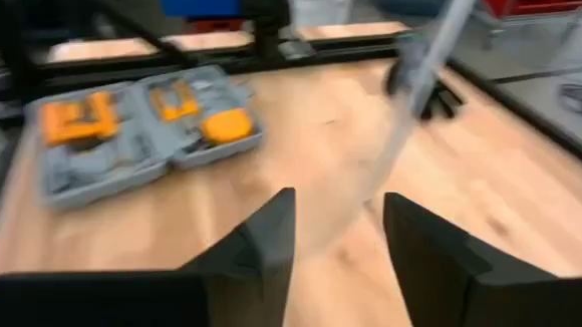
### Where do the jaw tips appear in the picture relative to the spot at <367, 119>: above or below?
below

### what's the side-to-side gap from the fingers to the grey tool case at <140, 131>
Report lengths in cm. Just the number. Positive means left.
22.7

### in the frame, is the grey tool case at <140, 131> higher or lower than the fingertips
higher

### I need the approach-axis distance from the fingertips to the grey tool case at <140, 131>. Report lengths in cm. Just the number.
29.4

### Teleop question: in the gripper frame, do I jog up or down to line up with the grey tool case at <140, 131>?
down

